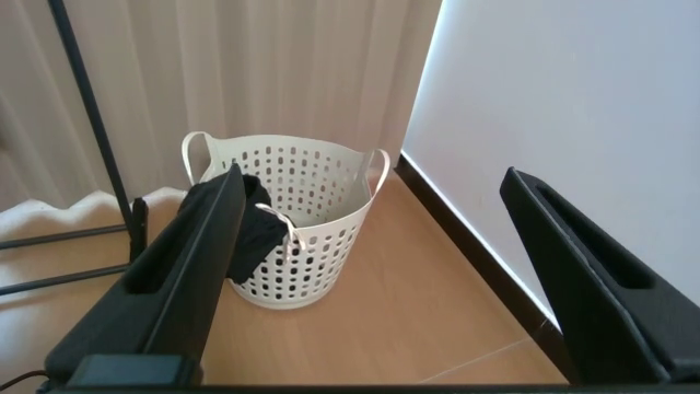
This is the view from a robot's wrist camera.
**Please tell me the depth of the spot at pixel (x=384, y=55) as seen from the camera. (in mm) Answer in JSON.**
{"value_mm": 1145}

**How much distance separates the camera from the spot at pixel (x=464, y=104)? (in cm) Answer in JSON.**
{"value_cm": 107.8}

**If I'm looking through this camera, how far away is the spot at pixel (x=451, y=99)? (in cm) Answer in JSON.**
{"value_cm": 112.7}

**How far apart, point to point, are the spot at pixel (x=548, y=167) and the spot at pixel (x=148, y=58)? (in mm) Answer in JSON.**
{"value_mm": 1046}

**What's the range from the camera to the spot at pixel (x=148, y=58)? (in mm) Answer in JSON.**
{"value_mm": 917}

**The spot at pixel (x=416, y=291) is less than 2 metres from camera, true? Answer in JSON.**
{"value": true}

